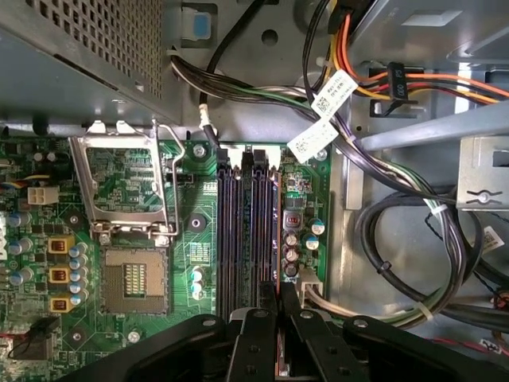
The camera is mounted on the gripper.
<question>What distance is there between the ram at (279, 238) and the open CPU socket at (133, 279)? Report lengths in cm. Roughly is fine. Tell me briefly.</question>
<answer>About 9 cm apart.</answer>
<question>Could you estimate how far the open CPU socket is from the camera? Report lengths in cm. Roughly is fine. Tell me briefly.</question>
<answer>19 cm from the camera.</answer>
<question>Judging by the image, how wide do you think the open CPU socket is? Report lengths in cm. Roughly is fine. Tell me briefly.</question>
<answer>roughly 4 cm</answer>
<question>How far off is the ram from whoever took this picture? Report lengths in cm. Roughly is fine. Tell me briefly.</question>
<answer>Estimated at 18 cm.</answer>
